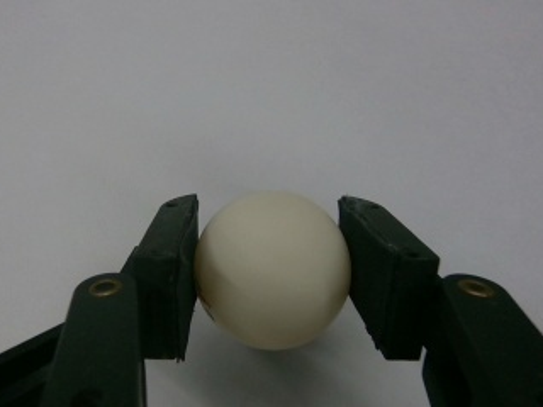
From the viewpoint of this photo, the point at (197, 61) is 7.0 in away.
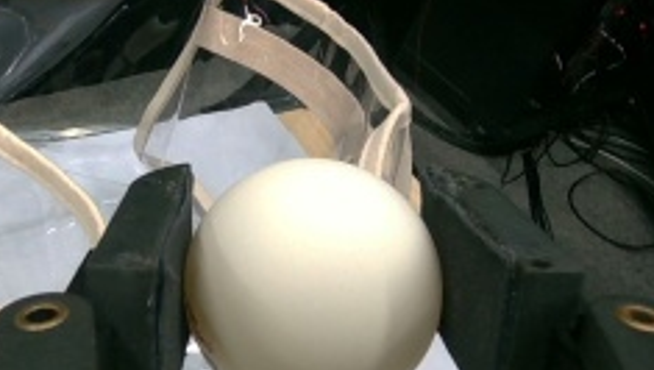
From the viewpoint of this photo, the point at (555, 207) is 62.1 in away.
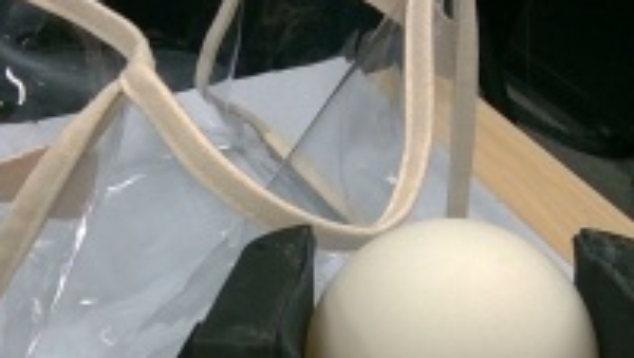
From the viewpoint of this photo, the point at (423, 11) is 9.2 in away.
